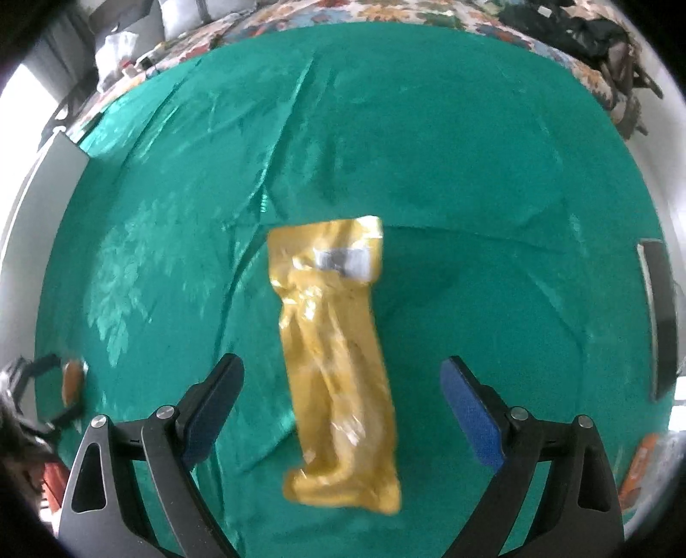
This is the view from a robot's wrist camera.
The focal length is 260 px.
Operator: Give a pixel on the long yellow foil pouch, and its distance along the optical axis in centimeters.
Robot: (x=336, y=356), 12 cm
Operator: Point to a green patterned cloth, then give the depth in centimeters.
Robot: (x=428, y=129), 18 cm
